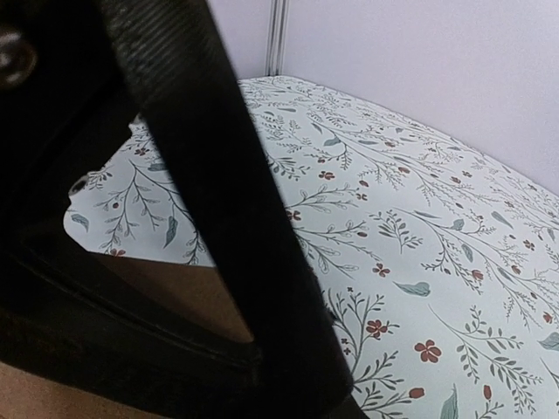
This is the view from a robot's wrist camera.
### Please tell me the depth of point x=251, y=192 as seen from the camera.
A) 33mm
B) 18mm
A

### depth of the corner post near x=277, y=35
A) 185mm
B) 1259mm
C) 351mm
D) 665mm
D

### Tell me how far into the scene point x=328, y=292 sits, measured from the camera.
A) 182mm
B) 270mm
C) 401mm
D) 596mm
A

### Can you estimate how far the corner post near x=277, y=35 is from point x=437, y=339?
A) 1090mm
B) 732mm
B

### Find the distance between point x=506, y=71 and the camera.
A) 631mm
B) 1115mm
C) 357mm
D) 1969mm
C

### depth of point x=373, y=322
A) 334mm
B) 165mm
B

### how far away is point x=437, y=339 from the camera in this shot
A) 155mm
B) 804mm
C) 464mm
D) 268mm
A

